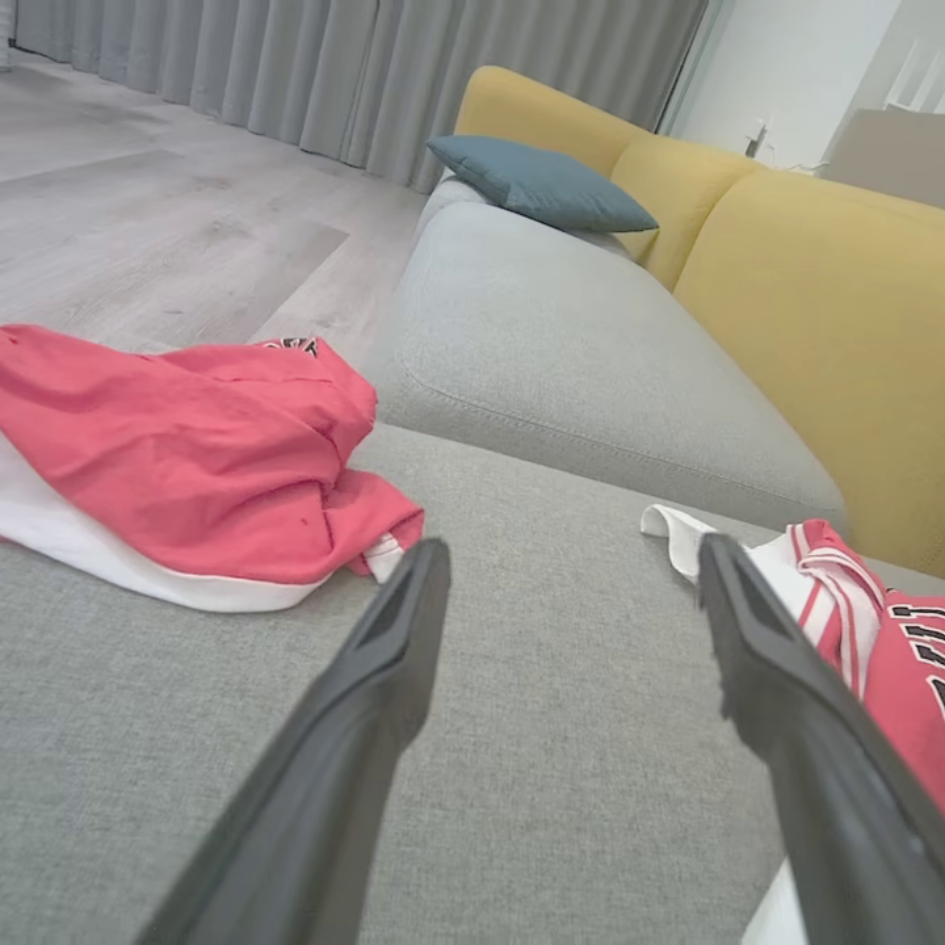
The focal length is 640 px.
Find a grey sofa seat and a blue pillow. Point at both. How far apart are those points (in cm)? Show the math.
Grey sofa seat: at (544, 358), depth ≈ 66.8 cm
Blue pillow: at (537, 181), depth ≈ 154.7 cm
Gap across the image ≈ 63.2 cm
Depth gap = 154.7 - 66.8 = 87.9 cm
Distance = √(gap across the image² + depth gap²) = √(63.2² + 87.9²) = 108.3 cm
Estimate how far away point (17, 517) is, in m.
0.231
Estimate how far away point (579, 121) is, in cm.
250.2
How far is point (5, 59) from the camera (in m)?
2.361
